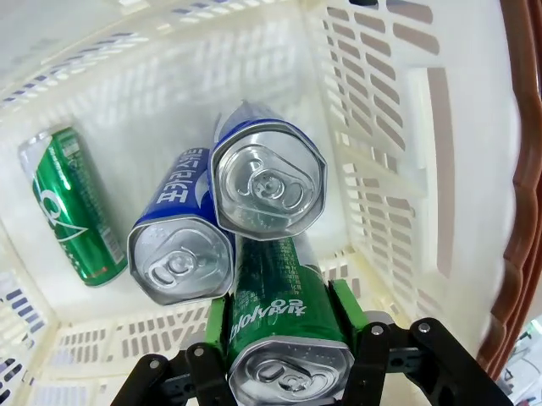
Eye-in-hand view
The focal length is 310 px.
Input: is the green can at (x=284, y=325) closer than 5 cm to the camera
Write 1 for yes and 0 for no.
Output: 0
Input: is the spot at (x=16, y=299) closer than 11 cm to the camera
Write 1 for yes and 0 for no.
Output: 0
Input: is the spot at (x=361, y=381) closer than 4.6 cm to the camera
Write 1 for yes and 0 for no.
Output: 0
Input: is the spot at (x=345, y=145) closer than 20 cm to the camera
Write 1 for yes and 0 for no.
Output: 0
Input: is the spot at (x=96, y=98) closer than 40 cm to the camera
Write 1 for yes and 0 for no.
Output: 1
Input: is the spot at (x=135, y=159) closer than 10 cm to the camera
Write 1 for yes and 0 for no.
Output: 0
